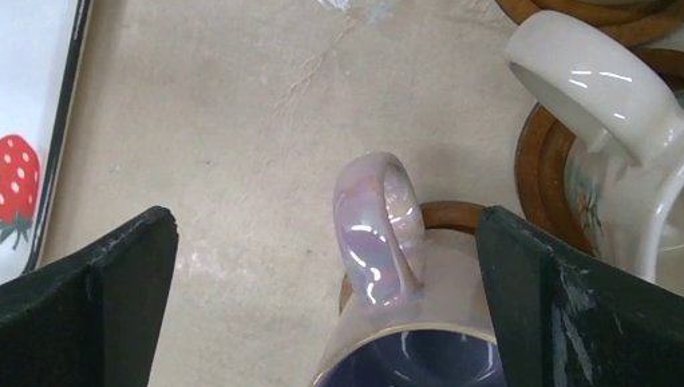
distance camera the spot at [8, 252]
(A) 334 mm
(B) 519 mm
A
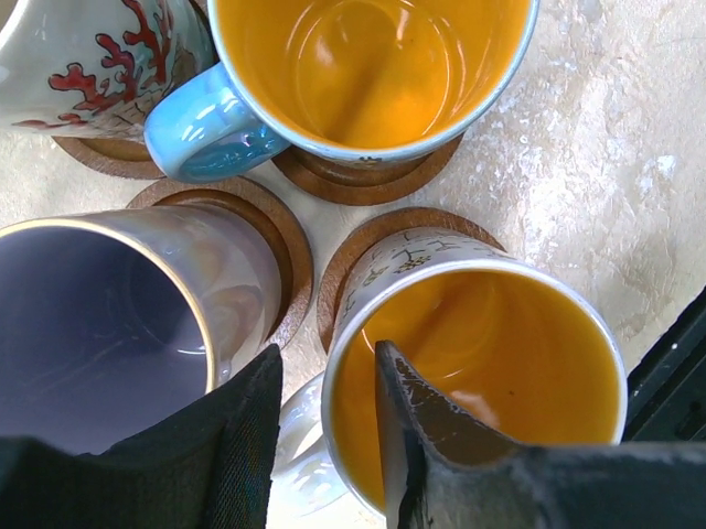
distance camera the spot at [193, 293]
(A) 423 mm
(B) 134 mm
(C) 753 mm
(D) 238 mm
B
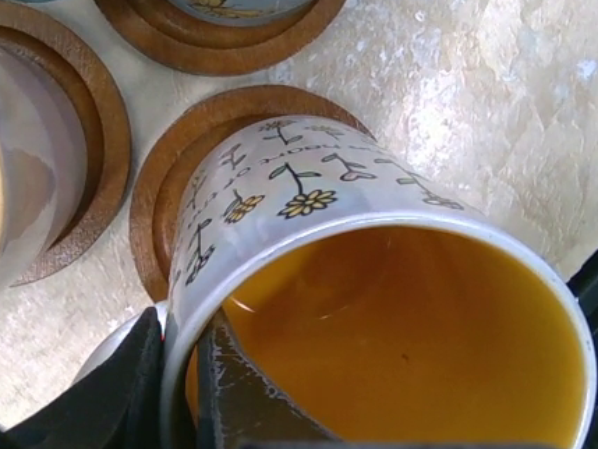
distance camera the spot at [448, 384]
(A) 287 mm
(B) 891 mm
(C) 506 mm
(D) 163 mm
D
